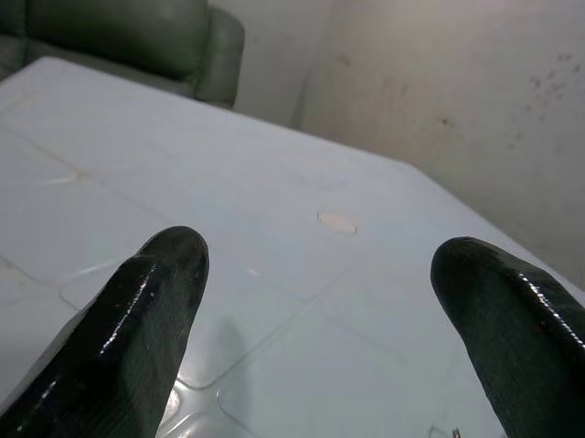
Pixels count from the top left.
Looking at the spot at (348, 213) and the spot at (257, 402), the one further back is the spot at (348, 213).
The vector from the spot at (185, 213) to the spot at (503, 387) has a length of 30.5cm.
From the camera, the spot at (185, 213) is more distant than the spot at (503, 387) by 26.7cm.
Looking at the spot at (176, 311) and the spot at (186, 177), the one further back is the spot at (186, 177).
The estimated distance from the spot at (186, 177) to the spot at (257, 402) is 26.8cm.
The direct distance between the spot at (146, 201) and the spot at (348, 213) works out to 25.2cm.
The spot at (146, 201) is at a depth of 33.5cm.
